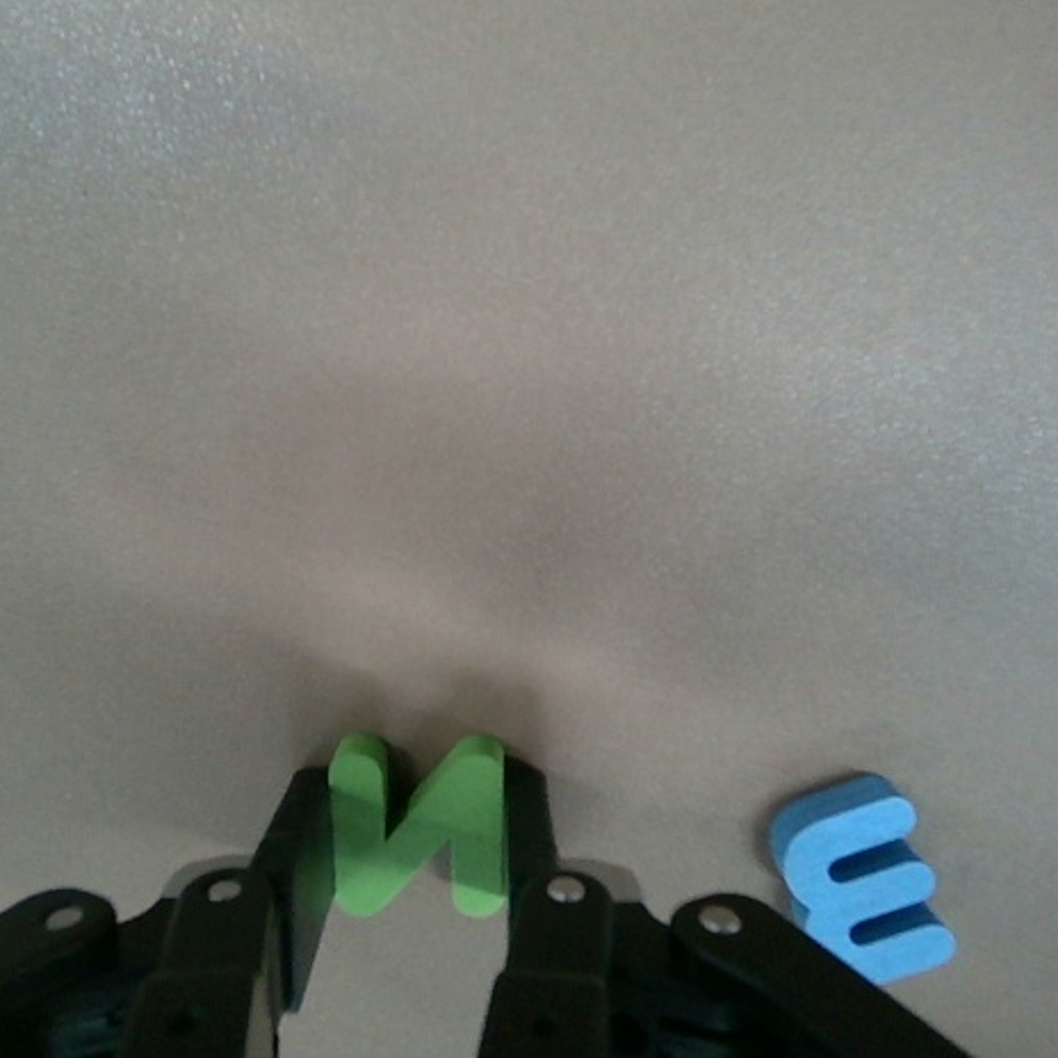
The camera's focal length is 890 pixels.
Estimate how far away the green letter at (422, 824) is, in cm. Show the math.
True size: about 2.8 cm
Edge pixels: (334, 824), (502, 824)
Size in the image = 502 - 334 = 168 px
Depth = focal length * true size / size in the image = 890 * 2.8 / 168 = 14.8 cm
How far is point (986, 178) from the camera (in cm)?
13.1
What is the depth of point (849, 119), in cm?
12.9
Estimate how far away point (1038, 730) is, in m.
0.153
